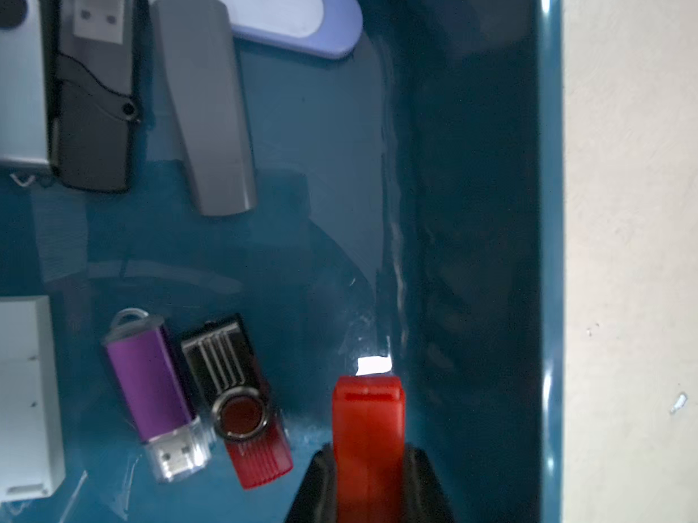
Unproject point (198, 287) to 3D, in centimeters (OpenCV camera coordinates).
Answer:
(-4.7, 0.8, 12.3)

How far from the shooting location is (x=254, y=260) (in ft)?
0.408

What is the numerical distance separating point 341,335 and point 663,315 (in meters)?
0.140

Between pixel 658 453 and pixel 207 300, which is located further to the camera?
pixel 658 453

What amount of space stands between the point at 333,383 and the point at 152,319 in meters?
0.061

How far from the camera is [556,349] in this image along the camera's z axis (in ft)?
0.229

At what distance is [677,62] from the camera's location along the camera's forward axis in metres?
0.140

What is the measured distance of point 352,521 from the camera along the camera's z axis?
0.082m

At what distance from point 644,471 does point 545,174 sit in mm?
176

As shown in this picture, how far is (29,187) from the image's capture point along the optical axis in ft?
0.368

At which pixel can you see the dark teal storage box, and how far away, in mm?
(548, 159), 65 mm

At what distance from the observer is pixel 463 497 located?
107mm

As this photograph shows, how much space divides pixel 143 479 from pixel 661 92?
0.229m

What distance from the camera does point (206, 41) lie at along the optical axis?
0.340ft

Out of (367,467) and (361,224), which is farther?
(361,224)

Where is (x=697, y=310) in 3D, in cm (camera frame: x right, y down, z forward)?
(15.4, 2.0, 15.8)

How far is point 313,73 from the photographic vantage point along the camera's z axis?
11.9cm

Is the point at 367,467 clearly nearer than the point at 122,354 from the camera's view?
Yes

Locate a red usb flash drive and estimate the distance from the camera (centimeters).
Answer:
[365,424], 8.0 centimeters
